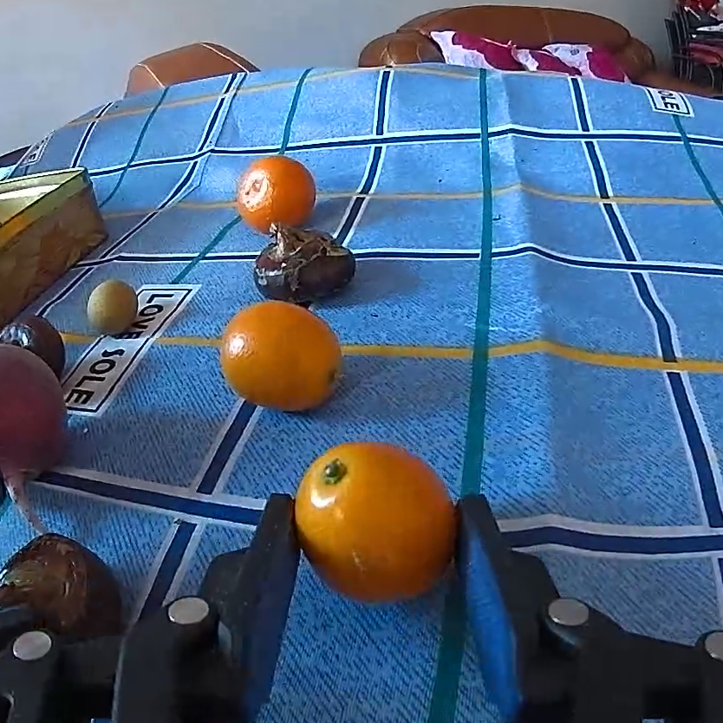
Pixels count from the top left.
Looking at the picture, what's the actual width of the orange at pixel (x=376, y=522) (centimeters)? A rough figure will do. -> 3 centimeters
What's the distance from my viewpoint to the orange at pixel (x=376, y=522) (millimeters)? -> 98 millimeters
